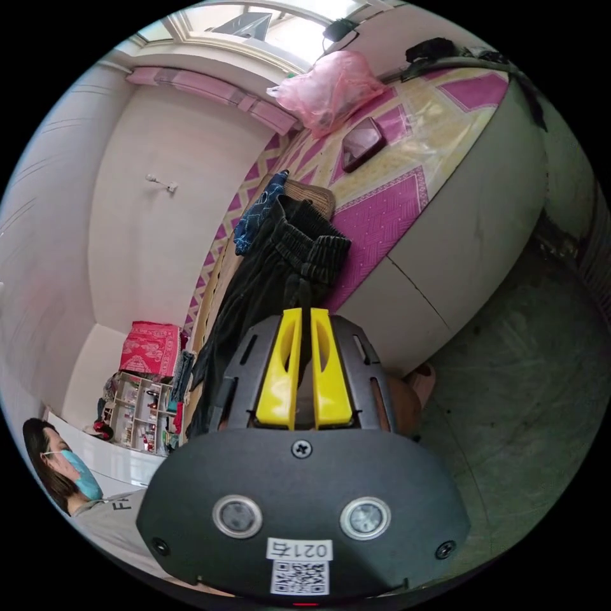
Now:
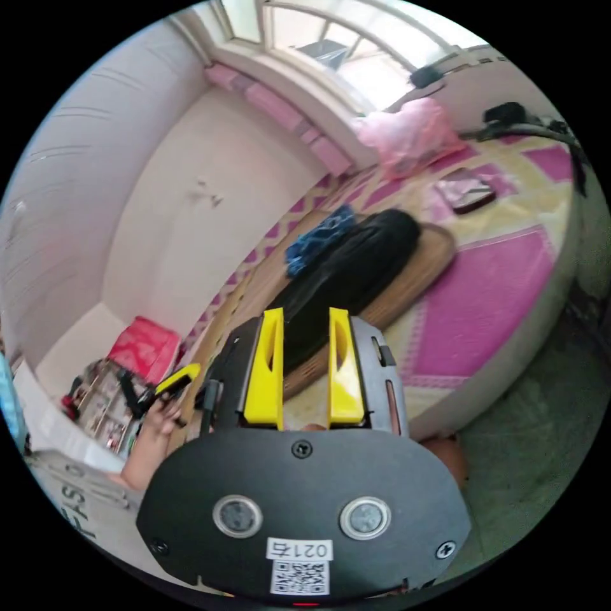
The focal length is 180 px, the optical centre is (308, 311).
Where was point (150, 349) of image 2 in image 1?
[155, 346]
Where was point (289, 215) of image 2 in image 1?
[246, 183]
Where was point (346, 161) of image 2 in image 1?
[290, 119]
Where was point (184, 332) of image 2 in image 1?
[180, 321]
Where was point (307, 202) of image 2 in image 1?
[261, 166]
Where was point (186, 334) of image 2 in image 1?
[183, 322]
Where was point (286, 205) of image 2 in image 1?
[241, 174]
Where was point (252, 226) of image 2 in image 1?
[214, 203]
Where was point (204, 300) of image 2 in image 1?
[190, 286]
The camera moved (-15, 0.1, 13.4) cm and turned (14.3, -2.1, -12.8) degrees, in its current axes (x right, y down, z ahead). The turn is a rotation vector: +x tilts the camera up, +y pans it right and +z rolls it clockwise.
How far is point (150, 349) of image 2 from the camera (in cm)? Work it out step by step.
In image 1: (155, 346)
Lens distortion: too large to triangulate
Depth ≈ 237.7 cm
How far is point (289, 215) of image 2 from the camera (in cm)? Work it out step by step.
In image 1: (246, 183)
Lens distortion: too large to triangulate
Depth ≈ 219.2 cm
